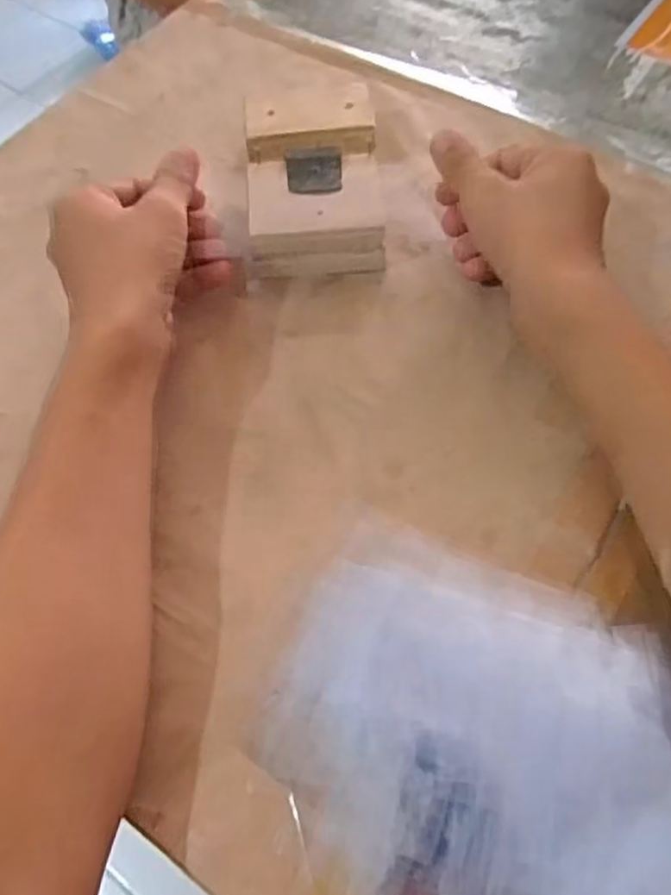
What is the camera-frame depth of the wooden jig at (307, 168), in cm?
41.7
